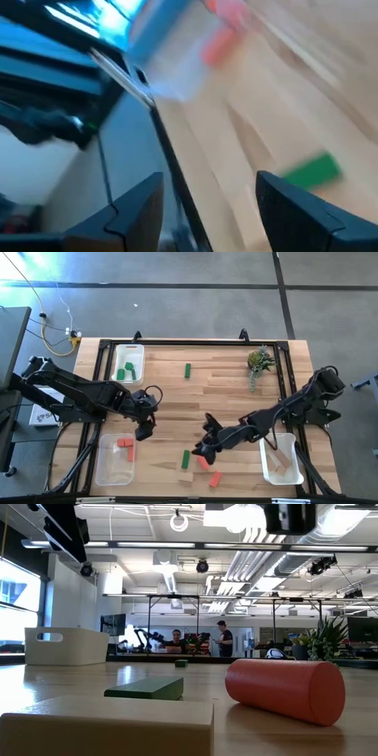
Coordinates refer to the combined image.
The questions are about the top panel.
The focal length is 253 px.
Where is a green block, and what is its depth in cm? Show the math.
Pixel: (311, 170)
Edges: (306, 162), (317, 185)
Span in pixels = sqrt((317 - 306)^2 + (185 - 162)^2) = 25 px
True span ≈ 2.4 cm
Depth = focal length * true span / span in pixels = 253 * 2.4 / 25 = 24.3 cm
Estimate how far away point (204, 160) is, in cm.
36.5
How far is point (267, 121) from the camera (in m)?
0.31
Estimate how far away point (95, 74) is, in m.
3.02
